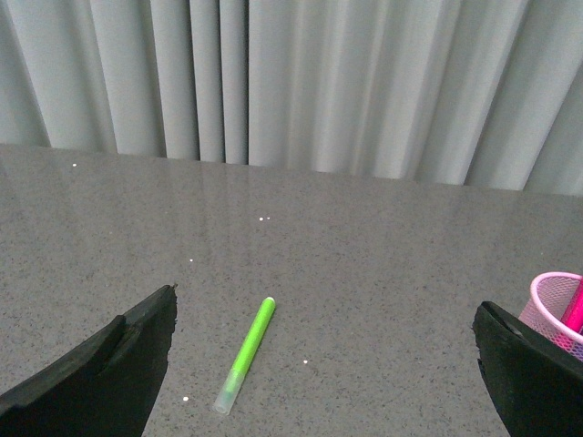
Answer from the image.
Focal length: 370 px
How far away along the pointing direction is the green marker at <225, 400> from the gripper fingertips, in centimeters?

Approximately 11.9 cm.

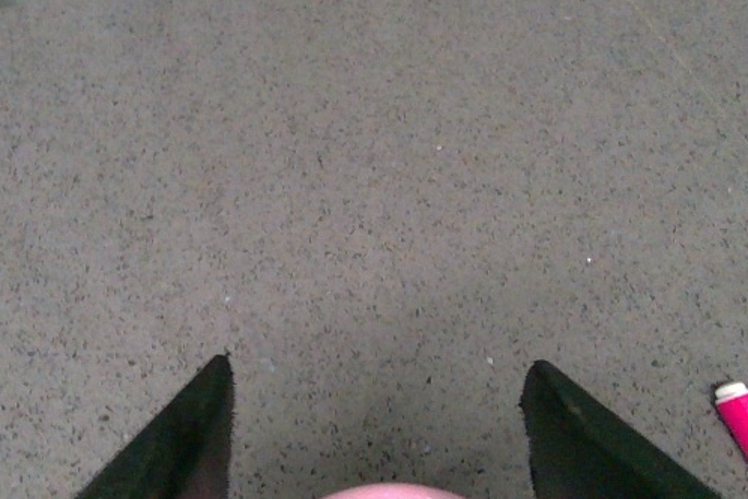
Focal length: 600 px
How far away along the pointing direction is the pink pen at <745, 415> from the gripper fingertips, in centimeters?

Approximately 9.1 cm.

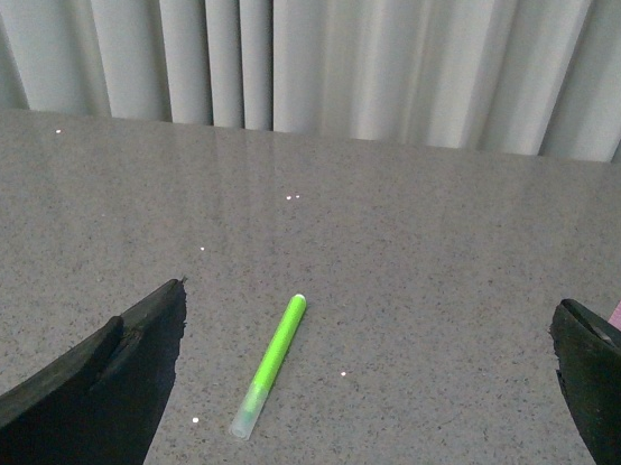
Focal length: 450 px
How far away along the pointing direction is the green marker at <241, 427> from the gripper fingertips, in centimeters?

Approximately 11.2 cm.

